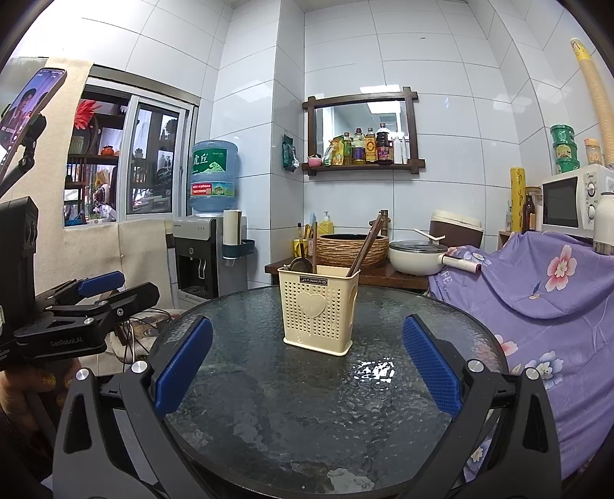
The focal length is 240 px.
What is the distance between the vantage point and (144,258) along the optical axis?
1020mm

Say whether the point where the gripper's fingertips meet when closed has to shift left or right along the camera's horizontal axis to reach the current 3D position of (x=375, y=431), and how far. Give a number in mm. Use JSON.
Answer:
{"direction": "right", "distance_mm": 84}

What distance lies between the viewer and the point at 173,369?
0.072 meters

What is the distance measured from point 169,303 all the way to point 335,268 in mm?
1146

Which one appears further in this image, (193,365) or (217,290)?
(217,290)

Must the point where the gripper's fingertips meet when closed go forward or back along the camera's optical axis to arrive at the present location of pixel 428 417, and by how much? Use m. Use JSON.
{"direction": "forward", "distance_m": 0.094}

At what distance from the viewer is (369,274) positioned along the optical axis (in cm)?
100.4

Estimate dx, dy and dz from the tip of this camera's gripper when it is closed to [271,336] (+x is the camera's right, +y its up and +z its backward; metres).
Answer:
(-0.078, -0.155, -0.356)

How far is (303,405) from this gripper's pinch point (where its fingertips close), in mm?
234

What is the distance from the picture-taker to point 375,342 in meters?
0.449

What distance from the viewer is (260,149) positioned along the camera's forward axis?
3.954 feet

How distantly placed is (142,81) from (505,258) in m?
2.044

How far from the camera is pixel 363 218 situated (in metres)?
1.425

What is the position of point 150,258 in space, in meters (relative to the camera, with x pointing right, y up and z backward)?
(-0.829, -0.058, -1.058)

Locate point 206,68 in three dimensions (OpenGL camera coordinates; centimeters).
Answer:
(-69.9, 124.8, -117.9)

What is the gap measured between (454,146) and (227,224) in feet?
4.452

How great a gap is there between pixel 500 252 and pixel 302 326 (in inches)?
41.36

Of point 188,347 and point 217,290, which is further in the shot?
point 217,290

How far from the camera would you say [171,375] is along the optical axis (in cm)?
7.0

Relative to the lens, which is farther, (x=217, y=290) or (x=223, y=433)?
(x=217, y=290)

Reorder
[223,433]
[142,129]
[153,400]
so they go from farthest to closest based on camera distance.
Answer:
1. [142,129]
2. [223,433]
3. [153,400]

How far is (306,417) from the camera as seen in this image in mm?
252

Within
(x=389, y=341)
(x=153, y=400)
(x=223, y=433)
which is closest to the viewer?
(x=153, y=400)

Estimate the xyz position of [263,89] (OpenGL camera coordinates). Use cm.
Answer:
(-25.3, 93.6, -115.1)

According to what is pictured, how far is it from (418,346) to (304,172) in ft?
5.090

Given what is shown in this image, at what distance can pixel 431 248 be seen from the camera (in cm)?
91.7

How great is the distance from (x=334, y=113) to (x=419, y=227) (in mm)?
926
